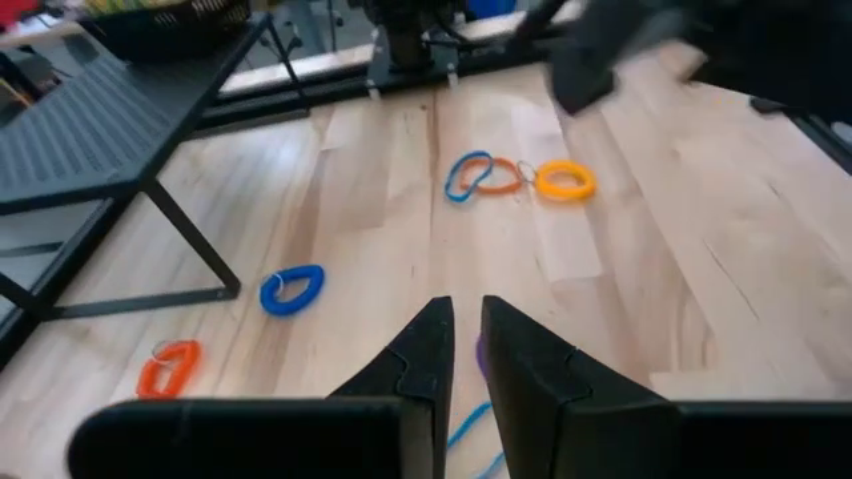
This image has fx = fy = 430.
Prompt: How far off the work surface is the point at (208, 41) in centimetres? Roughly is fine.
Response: 15

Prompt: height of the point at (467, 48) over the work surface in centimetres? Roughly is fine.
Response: 2

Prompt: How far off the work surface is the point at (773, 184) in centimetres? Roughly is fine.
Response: 0

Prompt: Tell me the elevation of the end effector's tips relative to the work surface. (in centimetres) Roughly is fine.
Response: 17

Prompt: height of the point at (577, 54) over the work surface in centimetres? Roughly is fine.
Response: 20

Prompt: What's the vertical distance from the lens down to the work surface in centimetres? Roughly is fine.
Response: 27

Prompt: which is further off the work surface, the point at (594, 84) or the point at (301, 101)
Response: point at (594, 84)

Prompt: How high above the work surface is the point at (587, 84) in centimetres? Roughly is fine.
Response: 19

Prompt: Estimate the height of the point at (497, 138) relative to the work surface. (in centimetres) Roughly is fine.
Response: 0

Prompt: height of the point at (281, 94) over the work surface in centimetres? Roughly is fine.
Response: 2

